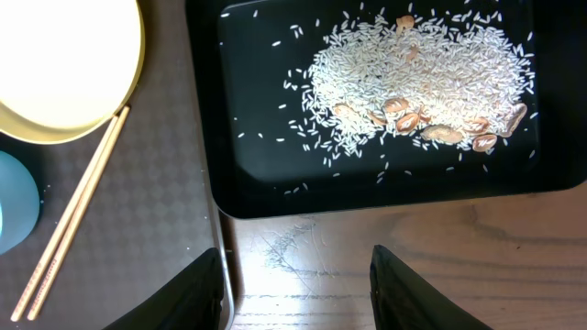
[request] L/R offset to the black tray at 260,168 from the tips? A rough figure will do.
[reply] left: 28 mm
[request] From the camera, how far is the black tray at 260,168? A rough figure will do.
[reply] 262 mm
